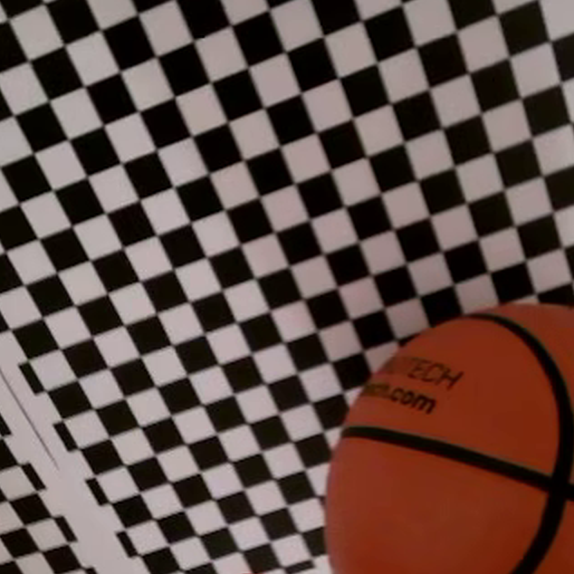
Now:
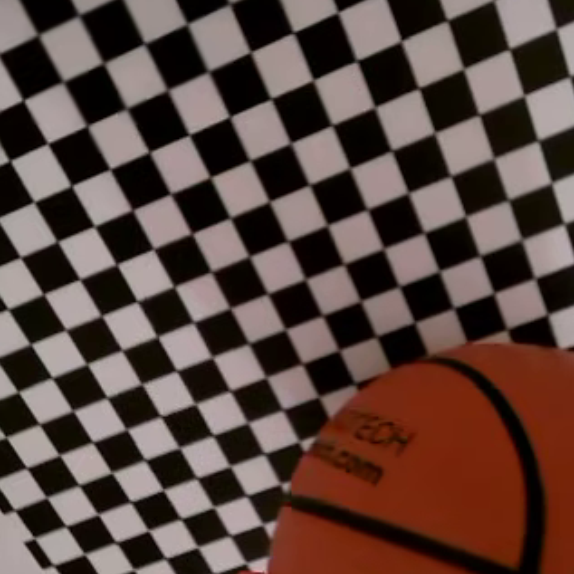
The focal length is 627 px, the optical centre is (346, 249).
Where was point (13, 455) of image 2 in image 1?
[82, 396]
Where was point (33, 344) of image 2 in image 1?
[110, 294]
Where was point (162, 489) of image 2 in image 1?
[215, 433]
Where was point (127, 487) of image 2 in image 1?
[184, 430]
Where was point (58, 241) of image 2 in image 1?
[141, 200]
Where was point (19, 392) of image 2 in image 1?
[92, 337]
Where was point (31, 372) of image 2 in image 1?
[106, 319]
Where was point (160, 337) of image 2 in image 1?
[224, 291]
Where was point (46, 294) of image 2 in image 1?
[125, 247]
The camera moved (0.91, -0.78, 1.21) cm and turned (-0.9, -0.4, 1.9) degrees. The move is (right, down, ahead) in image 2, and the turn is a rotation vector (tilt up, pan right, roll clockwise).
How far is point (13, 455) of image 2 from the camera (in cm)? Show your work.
In image 1: (82, 396)
Lens distortion: small
Without the rotation = (82, 396) rotated by (0.9, 0.4, -1.9) degrees = (93, 394)
Parallax in x = 93 - 13 = 80 px
Pixels from centre = 93 - 346 = -253 px
Depth = (focal length × move right - pixels from centre × move ahead) / parallax = (627 × 0.91 - (-253) × 1.21) / 80 = (570.57 - (-306.13)) / 80 = 876.7 / 80 = 11.0 cm
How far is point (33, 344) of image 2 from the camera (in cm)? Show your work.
In image 1: (110, 294)
Lens distortion: small
Without the rotation = (110, 294) rotated by (0.9, 0.4, -1.9) degrees = (117, 292)
Parallax in x = 117 - 33 = 84 px
Pixels from centre = 117 - 346 = -229 px
Depth = (focal length × move right - pixels from centre × move ahead) / parallax = (627 × 0.91 - (-229) × 1.21) / 84 = (570.57 - (-277.09)) / 84 = 847.66 / 84 = 10.1 cm
